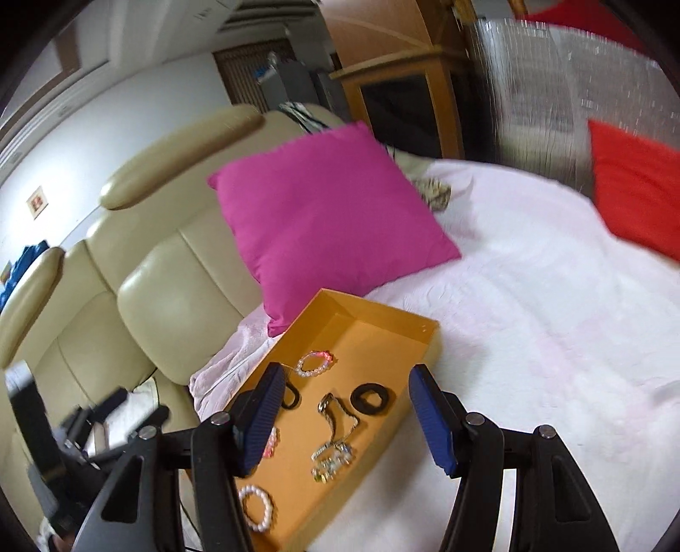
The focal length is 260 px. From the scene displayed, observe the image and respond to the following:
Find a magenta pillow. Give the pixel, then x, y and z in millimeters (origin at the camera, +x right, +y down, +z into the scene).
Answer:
(327, 217), at (-27, -135, 419)

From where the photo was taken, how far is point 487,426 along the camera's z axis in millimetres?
72

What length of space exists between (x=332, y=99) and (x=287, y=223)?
472.4 centimetres

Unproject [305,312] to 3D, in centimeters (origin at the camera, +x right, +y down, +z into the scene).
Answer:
(-5.9, 2.1, 39.6)

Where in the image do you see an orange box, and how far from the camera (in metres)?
[383, 316], 0.367 metres

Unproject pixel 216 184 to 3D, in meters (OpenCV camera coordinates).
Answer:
(-0.274, -0.245, 0.472)

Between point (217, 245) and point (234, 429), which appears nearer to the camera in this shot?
point (234, 429)

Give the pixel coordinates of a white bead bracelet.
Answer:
(256, 508)

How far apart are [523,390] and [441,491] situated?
0.159 m

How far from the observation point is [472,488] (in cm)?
4.9

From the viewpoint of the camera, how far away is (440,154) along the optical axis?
0.752 metres

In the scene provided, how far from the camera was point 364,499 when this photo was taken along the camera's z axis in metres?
0.233

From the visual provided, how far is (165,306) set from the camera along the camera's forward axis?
450mm

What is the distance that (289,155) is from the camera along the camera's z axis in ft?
1.444

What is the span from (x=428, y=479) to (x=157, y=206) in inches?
29.15

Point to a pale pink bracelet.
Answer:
[315,364]

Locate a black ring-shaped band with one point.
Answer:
[372,398]

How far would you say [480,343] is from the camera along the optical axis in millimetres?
328

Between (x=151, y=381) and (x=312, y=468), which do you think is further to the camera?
(x=151, y=381)

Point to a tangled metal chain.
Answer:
[334,450]

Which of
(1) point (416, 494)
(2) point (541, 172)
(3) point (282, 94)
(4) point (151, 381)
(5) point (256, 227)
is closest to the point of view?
(1) point (416, 494)

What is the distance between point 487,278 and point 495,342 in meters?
0.140

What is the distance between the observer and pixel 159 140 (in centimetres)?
45.3
